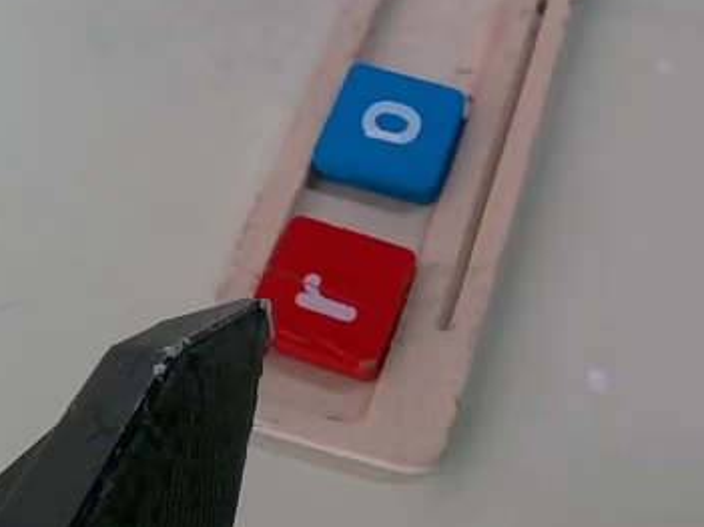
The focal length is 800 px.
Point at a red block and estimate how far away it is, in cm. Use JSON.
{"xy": [335, 285], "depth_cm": 17.9}
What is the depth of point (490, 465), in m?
0.17
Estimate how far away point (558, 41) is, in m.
0.22
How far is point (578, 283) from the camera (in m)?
0.19
